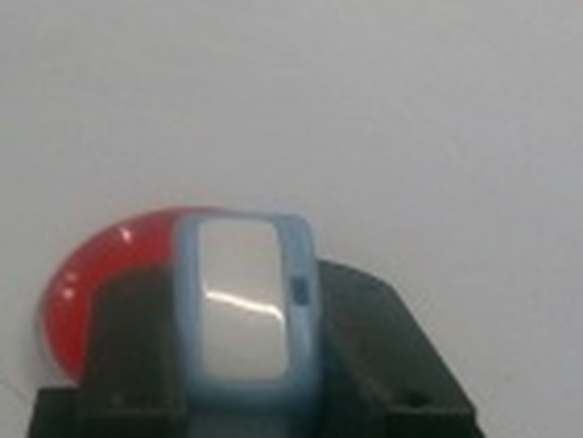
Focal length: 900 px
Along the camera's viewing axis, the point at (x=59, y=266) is 10 in out.
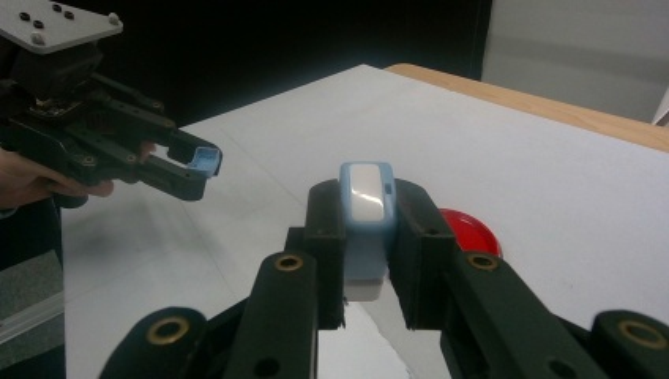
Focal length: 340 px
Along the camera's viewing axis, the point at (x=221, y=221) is 12 in out.
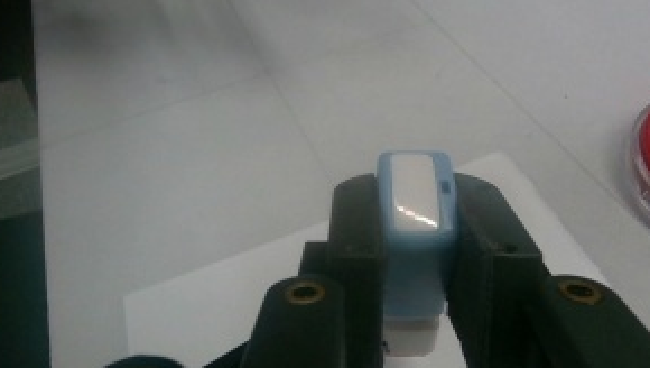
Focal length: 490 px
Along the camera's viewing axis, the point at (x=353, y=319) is 3 in out.
